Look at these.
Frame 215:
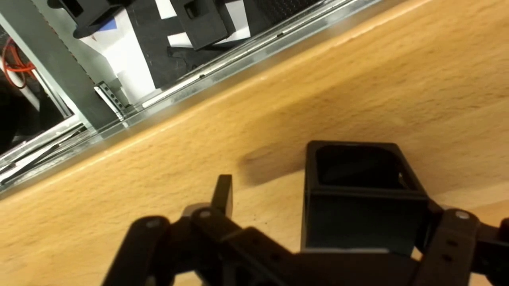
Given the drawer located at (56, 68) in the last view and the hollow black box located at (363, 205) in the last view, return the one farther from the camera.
the drawer

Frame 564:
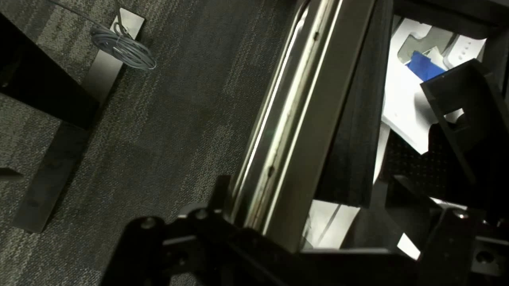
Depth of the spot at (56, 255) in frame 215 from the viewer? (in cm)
about 23.0 cm

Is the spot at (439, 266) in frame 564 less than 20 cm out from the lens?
yes

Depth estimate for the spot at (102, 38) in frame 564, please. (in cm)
about 53.9 cm

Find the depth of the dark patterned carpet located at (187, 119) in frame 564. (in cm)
about 87.3 cm

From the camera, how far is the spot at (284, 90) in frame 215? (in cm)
about 14.1 cm

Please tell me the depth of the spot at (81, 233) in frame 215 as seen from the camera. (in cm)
about 21.2 cm

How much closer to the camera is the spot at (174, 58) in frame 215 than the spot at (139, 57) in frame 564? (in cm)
16.9 cm

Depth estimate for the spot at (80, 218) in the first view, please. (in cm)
about 20.5 cm

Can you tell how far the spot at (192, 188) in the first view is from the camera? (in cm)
about 17.9 cm

